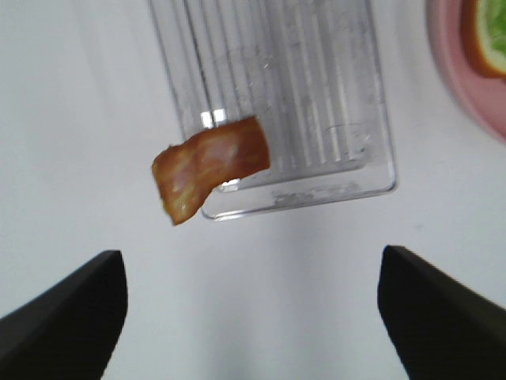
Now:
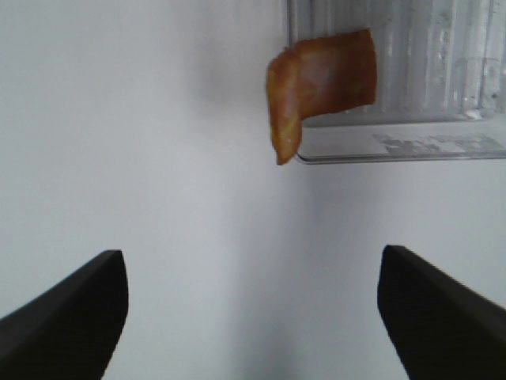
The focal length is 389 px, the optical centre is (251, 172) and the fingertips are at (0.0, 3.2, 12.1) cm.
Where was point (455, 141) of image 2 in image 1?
[329, 189]
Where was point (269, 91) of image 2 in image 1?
[155, 176]
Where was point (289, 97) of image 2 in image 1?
[179, 176]
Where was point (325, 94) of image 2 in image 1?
[231, 166]
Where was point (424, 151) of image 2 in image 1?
[301, 200]
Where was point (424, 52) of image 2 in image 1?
[300, 126]
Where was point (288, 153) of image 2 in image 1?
[183, 216]
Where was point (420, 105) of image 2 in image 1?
[305, 165]
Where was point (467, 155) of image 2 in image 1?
[331, 199]
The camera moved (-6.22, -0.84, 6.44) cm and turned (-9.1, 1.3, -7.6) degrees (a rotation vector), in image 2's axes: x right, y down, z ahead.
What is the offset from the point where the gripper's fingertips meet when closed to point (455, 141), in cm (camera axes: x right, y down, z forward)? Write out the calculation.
Same point in image 1: (329, 189)
Lens distortion: small
Corrected for the turn = (329, 189) rotated by (9.1, -1.3, 7.6) degrees = (321, 137)
Shift in x = 321 − 455 = -134 px
Pixels from centre = 321 − 251 = 70 px
Depth = (focal length × move right − pixels from centre × move ahead) ÷ shift = (389 × (-6.22) − 70 × 6.44) ÷ (-134) = (-2419.58 − 450.8) ÷ (-134) = -2870.38 ÷ (-134) = 21.4 cm
Right of the camera = (x − centre x) × depth ÷ focal length = (455 − 251) × 21.4 ÷ 389 = 11.2 cm
Down from the camera = (y − centre y) × depth ÷ focal length = (141 − 172) × 21.4 ÷ 389 = -1.7 cm
Offset = (right, down, depth) − fingertips = (11.2, -1.7, 21.4) − (0.0, 3.2, 12.1) = (11.2, -4.9, 9.3) cm
Between the fingers? no
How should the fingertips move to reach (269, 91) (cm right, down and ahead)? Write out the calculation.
Same point in image 1: (155, 176)
Lens distortion: small
Corrected for the turn = (155, 176) rotated by (9.1, -1.3, 7.6) degrees = (149, 100)
Shift in x = 149 − 269 = -120 px
Pixels from centre = 149 − 251 = -102 px
Depth = (focal length × move right − pixels from centre × move ahead) ÷ shift = (389 × (-6.22) − (-102) × 6.44) ÷ (-120) = (-2419.58 − (-656.88)) ÷ (-120) = -1762.7 ÷ (-120) = 14.7 cm
Right of the camera = (x − centre x) × depth ÷ focal length = (269 − 251) × 14.7 ÷ 389 = 0.7 cm
Down from the camera = (y − centre y) × depth ÷ focal length = (91 − 172) × 14.7 ÷ 389 = -3.1 cm
Offset = (right, down, depth) − fingertips = (0.7, -3.1, 14.7) − (0.0, 3.2, 12.1) = (0.7, -6.3, 2.6) cm
Between the fingers? no
